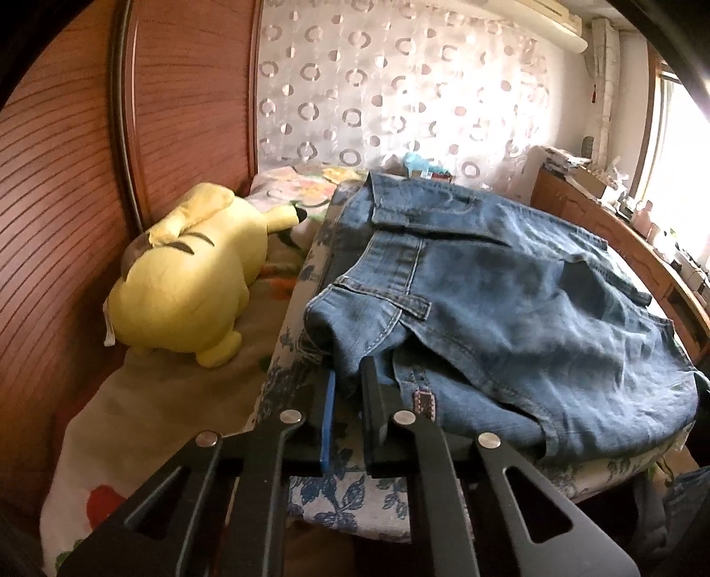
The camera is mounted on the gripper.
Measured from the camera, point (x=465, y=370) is 0.4 feet away.
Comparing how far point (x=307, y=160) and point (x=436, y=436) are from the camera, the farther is point (x=307, y=160).
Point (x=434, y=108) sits 4.9 feet from the camera.
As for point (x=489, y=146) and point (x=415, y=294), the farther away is point (x=489, y=146).
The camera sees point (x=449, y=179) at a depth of 5.4 feet.
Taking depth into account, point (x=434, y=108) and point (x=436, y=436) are 6.8 feet apart.
